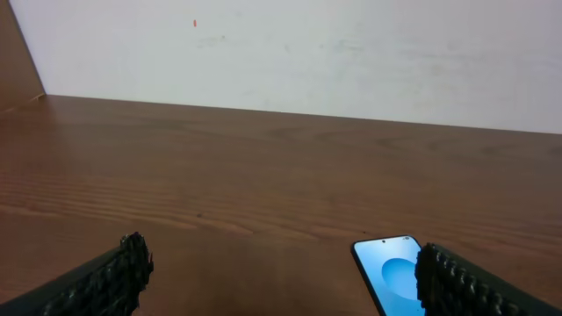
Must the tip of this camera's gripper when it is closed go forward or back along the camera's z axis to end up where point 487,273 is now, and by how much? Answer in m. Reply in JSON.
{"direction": "back", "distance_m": 0.023}

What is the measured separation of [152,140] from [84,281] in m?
0.468

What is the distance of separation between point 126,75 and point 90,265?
64.2 centimetres

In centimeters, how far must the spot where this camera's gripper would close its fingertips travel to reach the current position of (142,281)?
4.9

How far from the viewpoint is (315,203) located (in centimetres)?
37.7

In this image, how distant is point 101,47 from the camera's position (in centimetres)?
58.3

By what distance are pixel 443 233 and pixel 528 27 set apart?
449 millimetres

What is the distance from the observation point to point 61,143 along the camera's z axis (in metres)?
0.469

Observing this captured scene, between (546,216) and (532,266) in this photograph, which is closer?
(532,266)

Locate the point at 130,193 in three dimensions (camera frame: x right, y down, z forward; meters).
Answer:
(-0.201, 0.046, 0.372)

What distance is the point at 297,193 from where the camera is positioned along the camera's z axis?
392mm

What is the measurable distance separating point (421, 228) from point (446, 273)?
297 mm

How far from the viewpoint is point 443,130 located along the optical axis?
593 mm

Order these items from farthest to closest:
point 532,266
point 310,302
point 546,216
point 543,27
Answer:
1. point 543,27
2. point 546,216
3. point 532,266
4. point 310,302

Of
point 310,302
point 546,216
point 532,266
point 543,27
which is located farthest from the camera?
point 543,27

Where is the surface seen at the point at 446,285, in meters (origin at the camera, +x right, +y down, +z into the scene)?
(0.047, 0.037, 0.081)

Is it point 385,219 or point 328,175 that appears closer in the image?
point 385,219

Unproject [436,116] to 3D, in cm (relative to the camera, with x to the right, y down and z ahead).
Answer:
(33.0, -9.0, 61.0)

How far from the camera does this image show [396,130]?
1.902 feet

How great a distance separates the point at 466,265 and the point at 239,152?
419 mm

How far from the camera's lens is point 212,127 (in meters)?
0.549

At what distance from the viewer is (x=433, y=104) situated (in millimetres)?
597

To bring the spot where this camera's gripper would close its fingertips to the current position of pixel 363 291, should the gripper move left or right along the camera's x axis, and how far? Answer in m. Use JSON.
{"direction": "right", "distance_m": 0.078}

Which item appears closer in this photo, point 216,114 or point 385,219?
point 385,219

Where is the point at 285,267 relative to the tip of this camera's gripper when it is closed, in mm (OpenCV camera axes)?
(3, 77, 194)

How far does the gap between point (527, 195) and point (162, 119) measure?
24.90 inches

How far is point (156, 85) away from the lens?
24.26 inches
